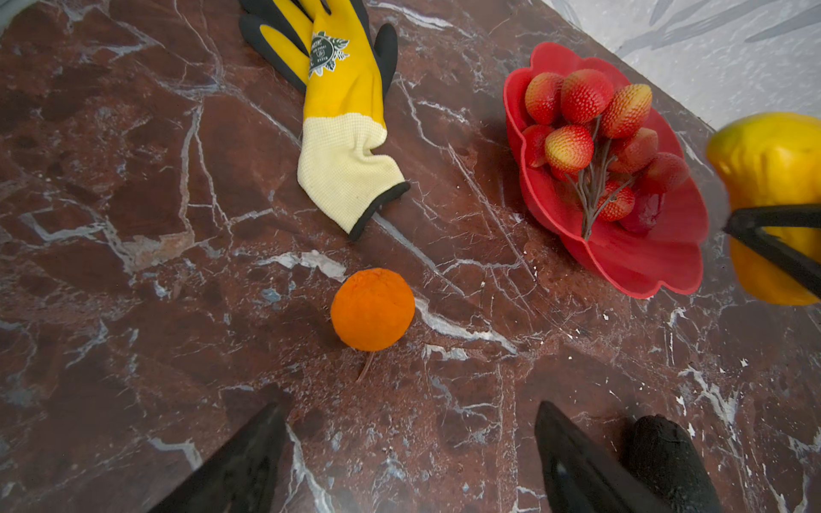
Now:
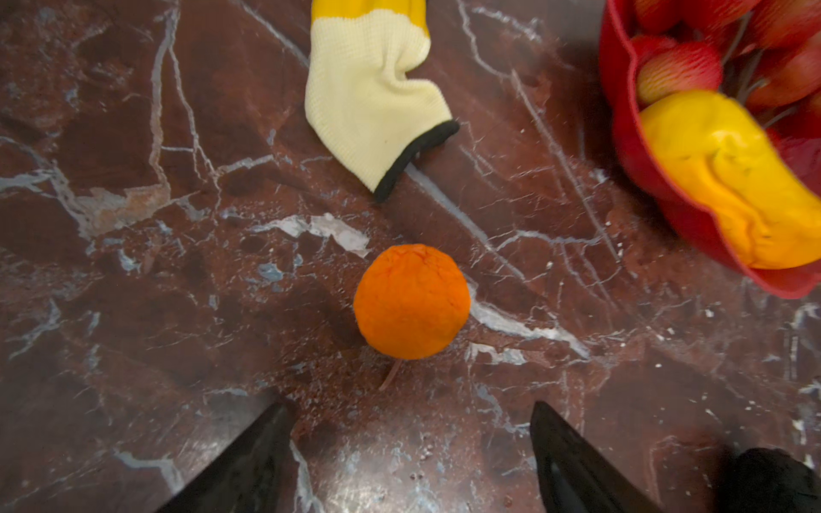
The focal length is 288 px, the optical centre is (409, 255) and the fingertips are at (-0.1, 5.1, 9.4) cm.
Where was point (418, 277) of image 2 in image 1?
[372, 288]
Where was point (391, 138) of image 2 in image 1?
[361, 195]
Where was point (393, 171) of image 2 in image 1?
[363, 218]
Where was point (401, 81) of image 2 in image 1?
[367, 156]
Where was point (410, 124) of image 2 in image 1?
[374, 185]
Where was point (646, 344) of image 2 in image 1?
[560, 342]
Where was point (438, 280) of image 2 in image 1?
[386, 288]
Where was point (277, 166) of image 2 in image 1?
[276, 217]
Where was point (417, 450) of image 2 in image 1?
[387, 429]
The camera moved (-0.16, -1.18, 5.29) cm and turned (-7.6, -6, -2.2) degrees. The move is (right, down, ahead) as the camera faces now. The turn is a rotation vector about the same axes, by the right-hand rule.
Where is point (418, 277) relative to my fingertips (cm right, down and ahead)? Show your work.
Match in image 1: (372, 288)
Lens distortion: small, but non-square pixels can throw off triangulation
Estimated depth ~ 11.3 cm
Right of the camera = (x - centre x) * depth / focal length = (418 - 409) * 11.3 / 288 = 0.4 cm
Down from the camera = (y - centre y) * depth / focal length = (277 - 255) * 11.3 / 288 = 0.9 cm
From the fingertips = (right, down, depth) - fingertips = (0.4, 0.9, 11.3) - (-0.1, 5.1, 9.4) = (0.5, -4.2, 1.9) cm
If I closed now, would that point be between the fingertips? no
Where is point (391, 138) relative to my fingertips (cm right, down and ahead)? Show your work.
Match in image 1: (361, 195)
Lens distortion: small
Corrected for the turn = (361, 195) rotated by (7.6, 6, 2.2) degrees = (394, 153)
Parallax in y = 153 - 138 = 15 px
Pixels from centre = 153 - 255 = -102 px
Depth = (focal length * move down - pixels from centre * move ahead) / parallax = (288 * (-1.18) - (-102) * 5.29) / 15 = (-339.84 - (-539.58)) / 15 = 199.74 / 15 = 13.3 cm
Right of the camera ~ -0.8 cm
Down from the camera ~ -5.0 cm
From the fingertips = (right, down, depth) - fingertips = (-0.8, -5.0, 13.3) - (-0.1, 5.1, 9.4) = (-0.7, -10.1, 3.9) cm
If I closed now, would that point be between the fingertips? no
